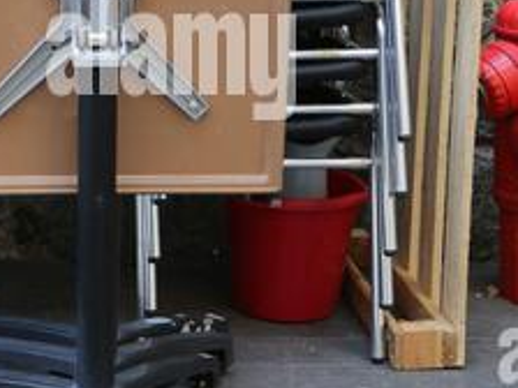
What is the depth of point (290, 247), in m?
3.094
